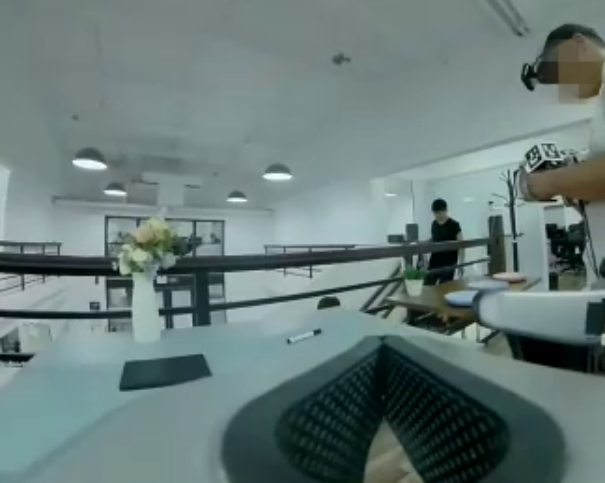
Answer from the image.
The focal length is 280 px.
Q: Check whether the distance from the camera to pixel <338, 94> is below 610 cm. Reply YES or NO.
A: YES
Q: Can you estimate how far pixel <316, 170> is from pixel <165, 41> (cm)?
A: about 340 cm
Q: is pixel <258, 161> further away than 500 cm from cam
Reply YES or NO.
A: YES
Q: depth of pixel <365, 183>
In cm, please.
A: about 479 cm
Q: Work out how far pixel <342, 239> is from the camera's viewpoint. In cm, please.
A: about 544 cm
